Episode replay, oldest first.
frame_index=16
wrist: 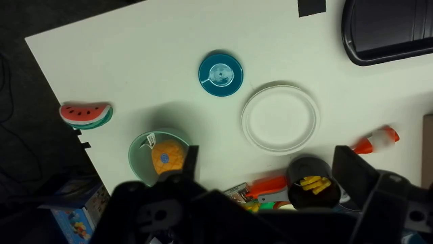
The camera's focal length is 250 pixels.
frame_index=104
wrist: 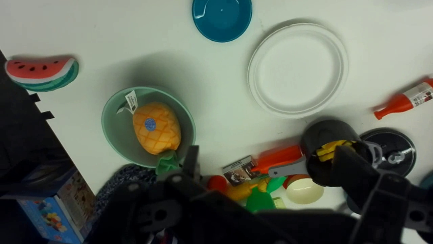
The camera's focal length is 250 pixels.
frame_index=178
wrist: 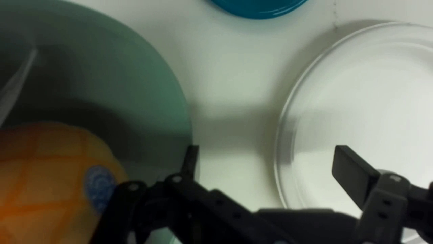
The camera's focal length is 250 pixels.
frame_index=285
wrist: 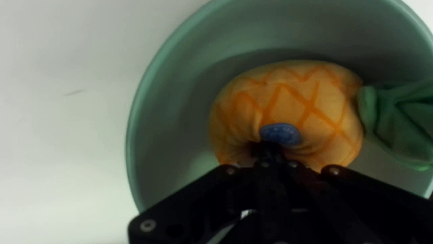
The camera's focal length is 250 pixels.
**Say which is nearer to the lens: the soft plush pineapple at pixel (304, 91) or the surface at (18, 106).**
The soft plush pineapple at pixel (304, 91)

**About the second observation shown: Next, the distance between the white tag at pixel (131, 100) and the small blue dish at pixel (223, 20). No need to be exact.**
About 0.21m

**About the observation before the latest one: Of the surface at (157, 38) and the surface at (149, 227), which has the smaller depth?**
The surface at (149, 227)

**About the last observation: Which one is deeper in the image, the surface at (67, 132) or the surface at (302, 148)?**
The surface at (67, 132)

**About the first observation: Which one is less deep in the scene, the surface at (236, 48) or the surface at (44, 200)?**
The surface at (236, 48)

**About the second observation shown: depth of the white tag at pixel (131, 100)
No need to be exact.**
About 0.44m

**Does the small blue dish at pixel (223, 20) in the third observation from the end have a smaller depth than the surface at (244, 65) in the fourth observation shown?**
Nope

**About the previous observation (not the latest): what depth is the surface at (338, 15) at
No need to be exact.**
About 0.18m

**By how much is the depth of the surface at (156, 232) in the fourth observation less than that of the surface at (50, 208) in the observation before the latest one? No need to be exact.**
0.02m

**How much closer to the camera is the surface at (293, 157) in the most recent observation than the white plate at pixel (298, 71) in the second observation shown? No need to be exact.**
0.30m

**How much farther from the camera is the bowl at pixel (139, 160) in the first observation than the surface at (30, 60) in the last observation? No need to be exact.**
0.42m

